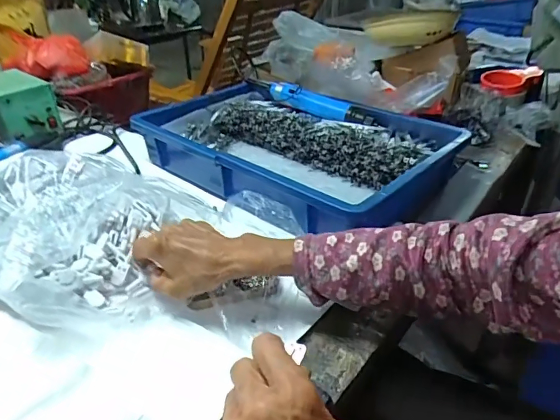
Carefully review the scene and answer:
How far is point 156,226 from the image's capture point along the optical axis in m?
0.52

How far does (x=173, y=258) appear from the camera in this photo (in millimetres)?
405

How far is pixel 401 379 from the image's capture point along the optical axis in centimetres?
42.3

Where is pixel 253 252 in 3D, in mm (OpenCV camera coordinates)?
(-23, 37, 394)

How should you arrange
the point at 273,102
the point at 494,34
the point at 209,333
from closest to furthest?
the point at 209,333 → the point at 273,102 → the point at 494,34

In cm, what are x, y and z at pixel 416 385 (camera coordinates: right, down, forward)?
(12.9, 16.5, 42.0)

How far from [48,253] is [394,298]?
1.174ft

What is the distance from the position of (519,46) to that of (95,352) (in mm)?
1387

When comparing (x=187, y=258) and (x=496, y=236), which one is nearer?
(x=496, y=236)

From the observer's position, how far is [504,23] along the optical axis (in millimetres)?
1489

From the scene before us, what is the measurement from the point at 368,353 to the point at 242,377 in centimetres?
17.9

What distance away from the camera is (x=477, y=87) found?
865 mm

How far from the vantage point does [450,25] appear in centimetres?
87.7

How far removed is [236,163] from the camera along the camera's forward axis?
0.57 meters

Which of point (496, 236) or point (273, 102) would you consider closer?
point (496, 236)

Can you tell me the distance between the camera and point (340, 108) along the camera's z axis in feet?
2.46

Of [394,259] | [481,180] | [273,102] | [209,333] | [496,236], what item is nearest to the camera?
[496,236]

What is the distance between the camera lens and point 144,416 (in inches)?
13.02

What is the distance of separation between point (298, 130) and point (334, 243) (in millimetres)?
360

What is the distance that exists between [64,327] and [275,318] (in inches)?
7.61

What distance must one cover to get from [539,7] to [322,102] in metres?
0.34

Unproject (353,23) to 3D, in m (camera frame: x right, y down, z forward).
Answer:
(0.232, -0.591, 1.409)

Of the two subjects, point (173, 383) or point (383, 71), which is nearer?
point (173, 383)
